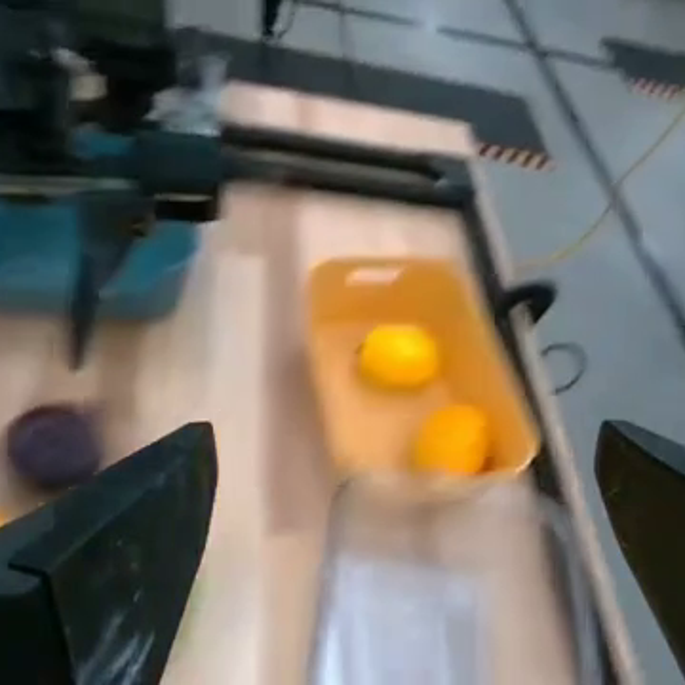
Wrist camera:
Prompt: Which direction, left or right, would you tug the dark purple fruit at 52,446 to get it farther from the middle of the image?
Response: left

Prompt: Would choosing the yellow fruit at 400,352 be an error if the request was for whichever of the yellow fruit at 400,352 and the dark purple fruit at 52,446 is further right in the image?
Response: no

